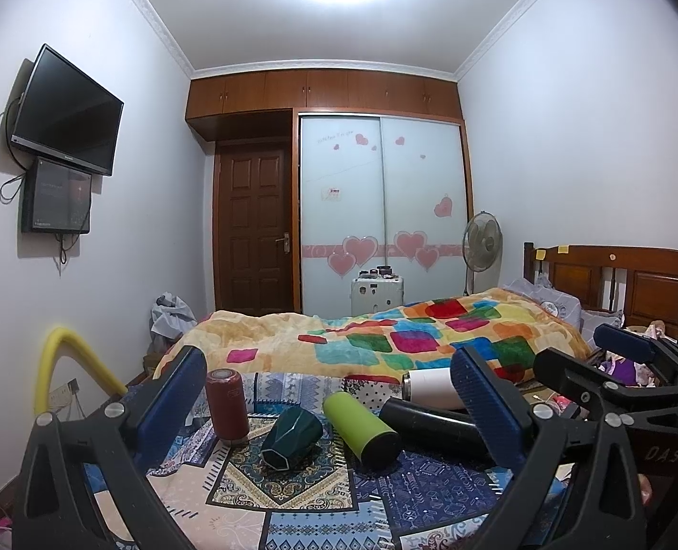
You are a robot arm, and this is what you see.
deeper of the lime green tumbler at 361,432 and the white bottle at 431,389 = The white bottle.
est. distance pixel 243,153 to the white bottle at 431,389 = 117.5 inches.
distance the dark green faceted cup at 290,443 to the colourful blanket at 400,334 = 28.8 inches.
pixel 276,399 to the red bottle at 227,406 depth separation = 10.9 inches.
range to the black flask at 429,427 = 14.6 inches.
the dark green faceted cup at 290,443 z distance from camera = 13.6 inches.
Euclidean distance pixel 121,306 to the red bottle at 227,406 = 57.7 inches.
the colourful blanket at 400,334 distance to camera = 40.1 inches.
